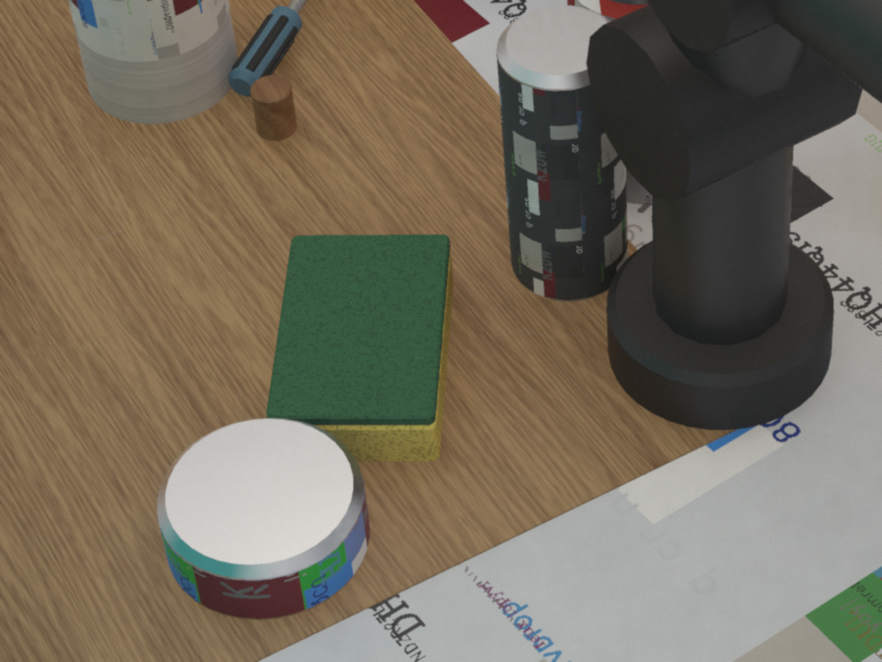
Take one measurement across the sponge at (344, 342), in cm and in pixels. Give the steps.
True size ~ 7.4 cm
Opposite edges: (277, 337), (447, 351)
Apparent size = sqrt((447 - 277)**2 + (351 - 337)**2) = 171 px
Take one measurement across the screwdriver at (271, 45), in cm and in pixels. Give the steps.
True size ~ 1.8 cm
Opposite edges: (255, 34), (285, 55)
Apparent size = sqrt((285 - 255)**2 + (55 - 34)**2) = 37 px
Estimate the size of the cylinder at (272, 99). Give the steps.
True size ~ 3.1 cm
Opposite edges: (268, 75), (279, 140)
Apparent size = sqrt((279 - 268)**2 + (140 - 75)**2) = 66 px
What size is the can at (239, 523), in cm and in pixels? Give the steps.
True size ~ 8.3 cm
Opposite edges: (163, 539), (365, 498)
Apparent size = sqrt((365 - 163)**2 + (539 - 498)**2) = 206 px
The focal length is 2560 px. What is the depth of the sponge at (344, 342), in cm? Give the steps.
Distance from the camera = focal length * true size / apparent size = 2560 * 7.4 / 171 = 110.8 cm
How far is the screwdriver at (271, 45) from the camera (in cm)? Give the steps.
Distance from the camera = focal length * true size / apparent size = 2560 * 1.8 / 37 = 124.5 cm
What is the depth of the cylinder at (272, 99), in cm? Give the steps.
Distance from the camera = focal length * true size / apparent size = 2560 * 3.1 / 66 = 120.2 cm
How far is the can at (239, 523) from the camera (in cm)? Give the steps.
Distance from the camera = focal length * true size / apparent size = 2560 * 8.3 / 206 = 103.1 cm
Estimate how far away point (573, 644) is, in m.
1.022
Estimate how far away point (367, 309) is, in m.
1.114
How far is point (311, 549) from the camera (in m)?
1.019
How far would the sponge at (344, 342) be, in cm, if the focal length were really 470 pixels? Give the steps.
Distance from the camera = focal length * true size / apparent size = 470 * 7.4 / 171 = 20.3 cm
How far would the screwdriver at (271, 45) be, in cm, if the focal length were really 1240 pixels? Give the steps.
Distance from the camera = focal length * true size / apparent size = 1240 * 1.8 / 37 = 60.3 cm
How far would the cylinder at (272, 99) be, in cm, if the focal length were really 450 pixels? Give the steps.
Distance from the camera = focal length * true size / apparent size = 450 * 3.1 / 66 = 21.1 cm
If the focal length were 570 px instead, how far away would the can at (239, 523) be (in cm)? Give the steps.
Distance from the camera = focal length * true size / apparent size = 570 * 8.3 / 206 = 23.0 cm
